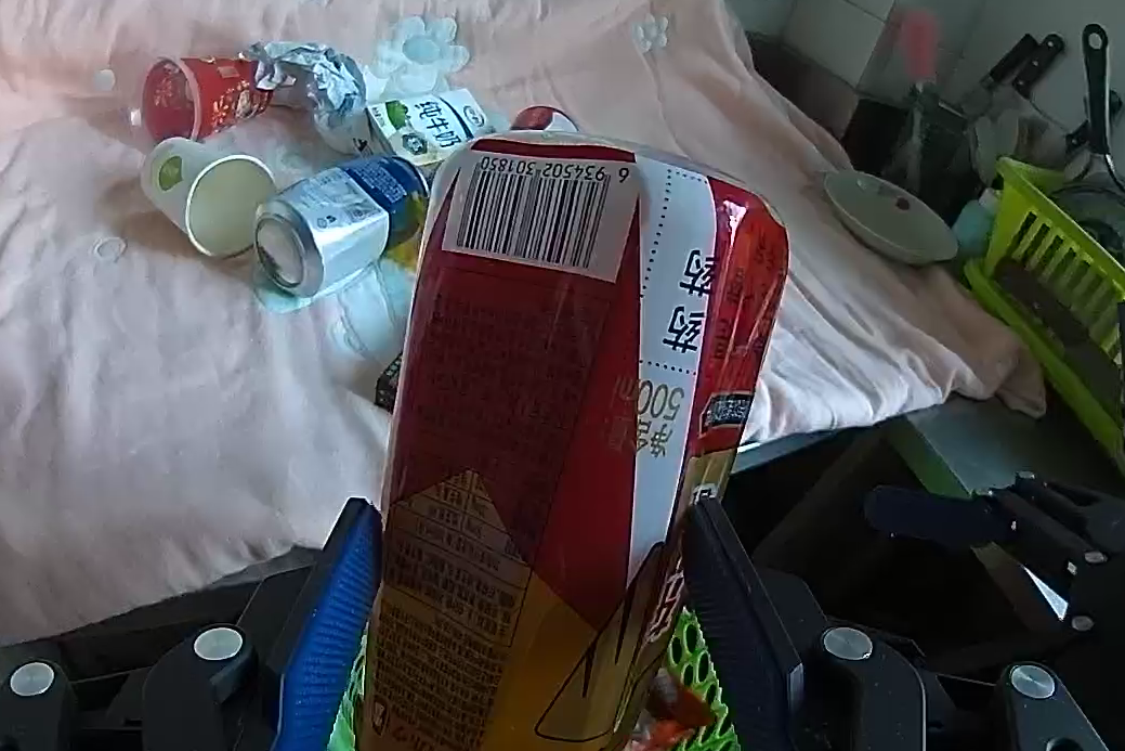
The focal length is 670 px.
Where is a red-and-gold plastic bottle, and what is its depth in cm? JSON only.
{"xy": [572, 422], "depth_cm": 9.9}
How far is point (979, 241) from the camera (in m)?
0.652
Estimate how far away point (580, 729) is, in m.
0.110
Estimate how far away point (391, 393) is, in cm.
34.2
